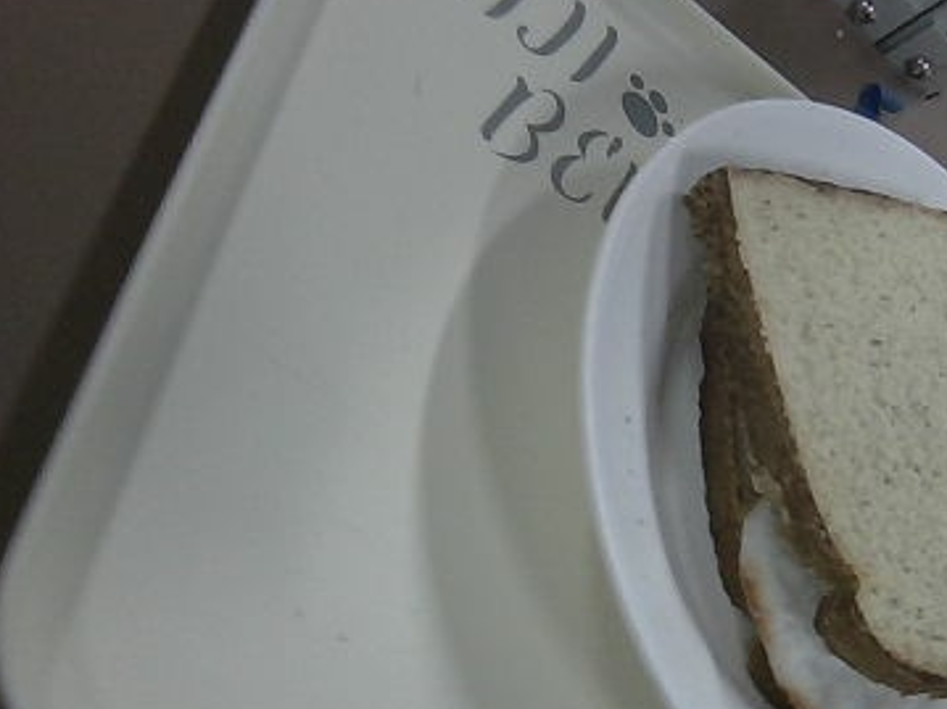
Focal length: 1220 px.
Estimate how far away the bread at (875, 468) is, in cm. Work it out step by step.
Real span ≈ 13.2 cm
Endpoints: (824, 184), (916, 693)
Span in the image = √((916 − 824)² + (693 − 184)²) = 517 px
Depth = focal length × real span / span in the image = 1220 × 13.2 / 517 = 31.1 cm
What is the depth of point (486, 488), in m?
0.258
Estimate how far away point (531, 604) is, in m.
0.256
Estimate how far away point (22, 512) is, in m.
0.203
